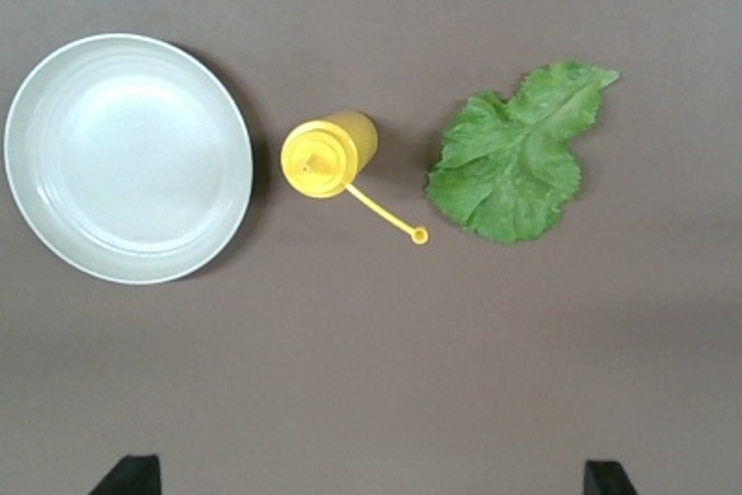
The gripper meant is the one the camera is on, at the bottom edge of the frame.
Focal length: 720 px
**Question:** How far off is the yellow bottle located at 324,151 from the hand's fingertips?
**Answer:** approximately 29.5 centimeters

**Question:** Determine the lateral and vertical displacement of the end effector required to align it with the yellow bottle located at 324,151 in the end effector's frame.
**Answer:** 4.9 centimeters to the left and 6.6 centimeters up

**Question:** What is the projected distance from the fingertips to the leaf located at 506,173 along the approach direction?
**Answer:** approximately 42.2 centimeters

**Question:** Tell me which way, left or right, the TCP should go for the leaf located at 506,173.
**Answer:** right

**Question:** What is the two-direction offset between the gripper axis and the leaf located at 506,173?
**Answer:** 7.9 centimeters to the right and 4.4 centimeters up

